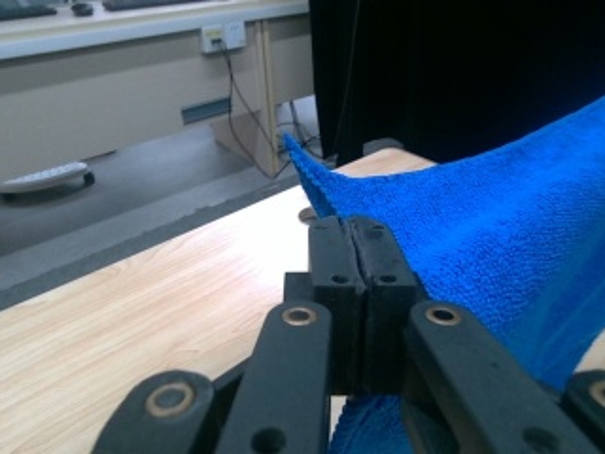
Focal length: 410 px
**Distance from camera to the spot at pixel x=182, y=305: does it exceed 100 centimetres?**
no

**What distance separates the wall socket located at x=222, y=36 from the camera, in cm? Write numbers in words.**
one hundred forty-eight centimetres

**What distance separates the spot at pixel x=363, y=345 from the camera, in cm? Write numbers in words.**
eight centimetres

